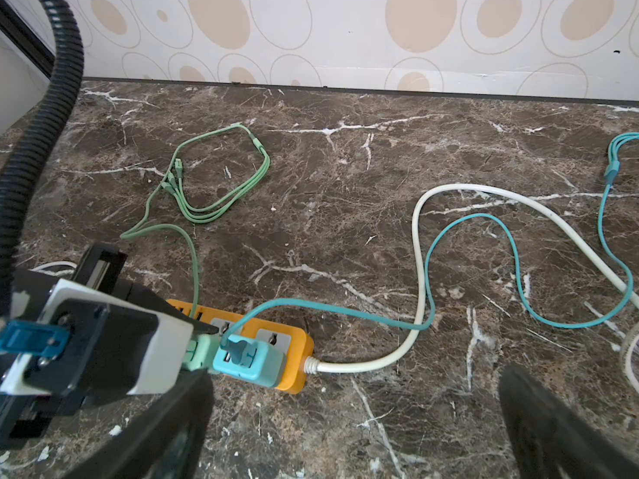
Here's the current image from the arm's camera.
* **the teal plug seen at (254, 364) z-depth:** 21.3cm
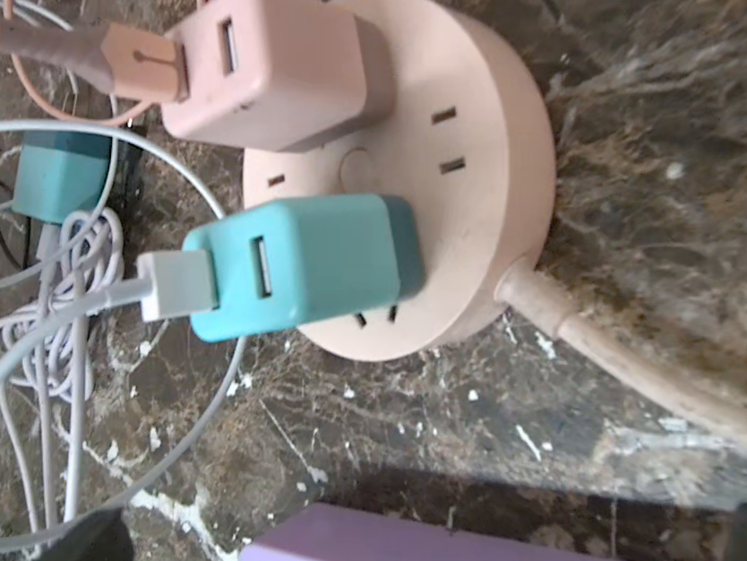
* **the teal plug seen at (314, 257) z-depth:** 12.8cm
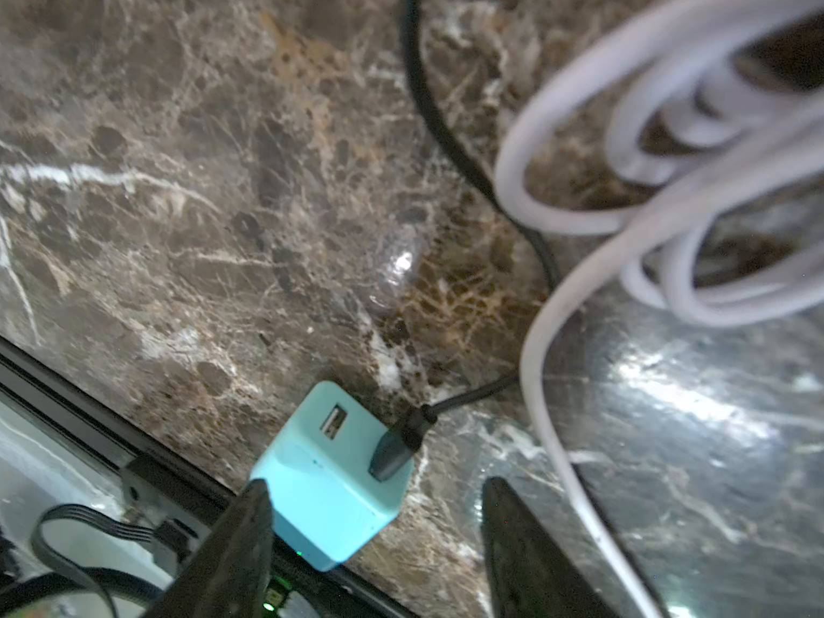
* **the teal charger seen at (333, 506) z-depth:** 10.2cm
